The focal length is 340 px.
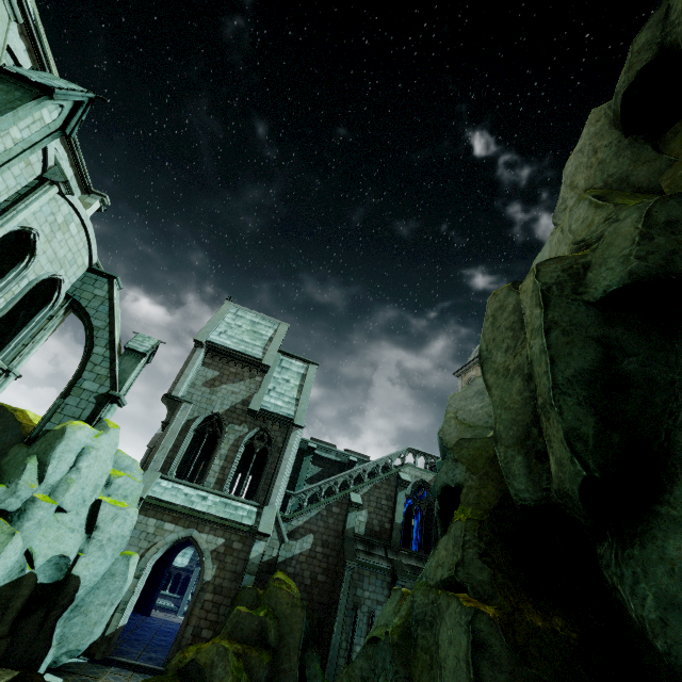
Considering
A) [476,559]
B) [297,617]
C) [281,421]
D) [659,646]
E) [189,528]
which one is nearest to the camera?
[659,646]

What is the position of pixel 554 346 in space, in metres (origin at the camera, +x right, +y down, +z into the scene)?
(3.77, 0.10, 6.02)

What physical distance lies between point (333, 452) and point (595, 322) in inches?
879

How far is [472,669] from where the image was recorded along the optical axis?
5305mm

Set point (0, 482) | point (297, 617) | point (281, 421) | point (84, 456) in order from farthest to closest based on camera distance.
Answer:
1. point (281, 421)
2. point (297, 617)
3. point (84, 456)
4. point (0, 482)

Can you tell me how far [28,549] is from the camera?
37.6ft

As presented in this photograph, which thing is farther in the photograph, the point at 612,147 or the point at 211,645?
the point at 211,645

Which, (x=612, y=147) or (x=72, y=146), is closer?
(x=612, y=147)

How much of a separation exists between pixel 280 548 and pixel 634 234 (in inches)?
815

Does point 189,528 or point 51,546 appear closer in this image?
point 51,546

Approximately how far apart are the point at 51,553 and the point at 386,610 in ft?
39.0

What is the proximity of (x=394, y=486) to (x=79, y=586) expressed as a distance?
17.4 metres

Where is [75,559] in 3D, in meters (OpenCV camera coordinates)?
(-9.91, 8.16, 12.71)

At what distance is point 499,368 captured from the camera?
7.96 metres

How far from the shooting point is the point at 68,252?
16.4 meters

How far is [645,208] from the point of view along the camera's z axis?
236 inches

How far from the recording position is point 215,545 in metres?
17.8

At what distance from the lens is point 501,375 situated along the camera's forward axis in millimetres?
7793

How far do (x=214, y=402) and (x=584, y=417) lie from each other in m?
20.9

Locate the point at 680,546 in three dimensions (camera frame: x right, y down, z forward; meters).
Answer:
(4.18, 2.53, 4.20)

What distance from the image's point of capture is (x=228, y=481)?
20.0 metres

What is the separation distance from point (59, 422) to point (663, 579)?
18821 millimetres

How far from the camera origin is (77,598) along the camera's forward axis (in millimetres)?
12727
